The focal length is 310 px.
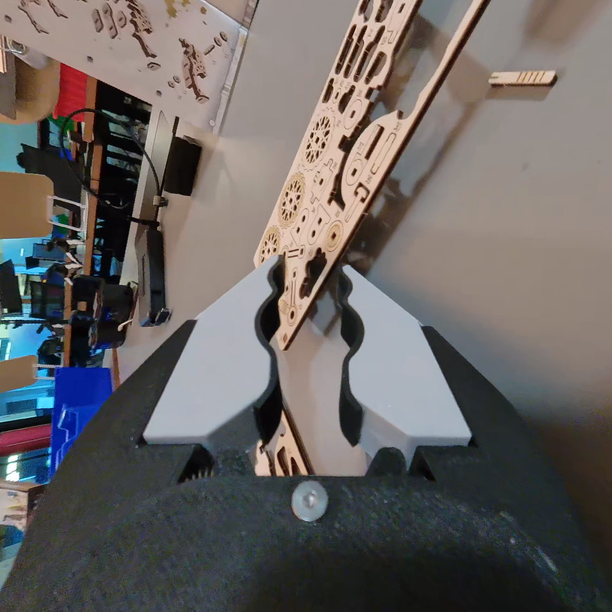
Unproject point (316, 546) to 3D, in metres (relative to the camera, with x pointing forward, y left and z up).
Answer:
(0.047, -0.002, -0.035)

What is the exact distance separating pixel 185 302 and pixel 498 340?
0.322m

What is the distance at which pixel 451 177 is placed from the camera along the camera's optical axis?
11.1 cm

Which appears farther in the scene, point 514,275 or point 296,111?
point 296,111

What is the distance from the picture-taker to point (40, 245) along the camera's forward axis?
3.292m

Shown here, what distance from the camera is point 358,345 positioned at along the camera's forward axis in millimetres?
98

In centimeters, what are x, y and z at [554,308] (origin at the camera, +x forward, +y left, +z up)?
(8.8, -7.3, 0.0)

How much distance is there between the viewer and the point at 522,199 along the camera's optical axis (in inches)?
3.67

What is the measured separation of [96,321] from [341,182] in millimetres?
639

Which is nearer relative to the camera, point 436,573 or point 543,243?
point 436,573

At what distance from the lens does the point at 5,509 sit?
914 mm

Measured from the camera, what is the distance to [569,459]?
86 millimetres

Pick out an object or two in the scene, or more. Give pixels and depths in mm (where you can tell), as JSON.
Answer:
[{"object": "thin laser-cut wooden parts sheet", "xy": [377, 118]}, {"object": "grey table", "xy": [542, 283], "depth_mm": 90}]

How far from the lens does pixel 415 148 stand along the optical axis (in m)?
0.122

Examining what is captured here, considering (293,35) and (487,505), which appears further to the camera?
(293,35)

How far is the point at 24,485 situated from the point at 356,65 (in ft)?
3.850

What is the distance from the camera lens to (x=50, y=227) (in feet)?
5.343

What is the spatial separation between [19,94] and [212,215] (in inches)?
7.58
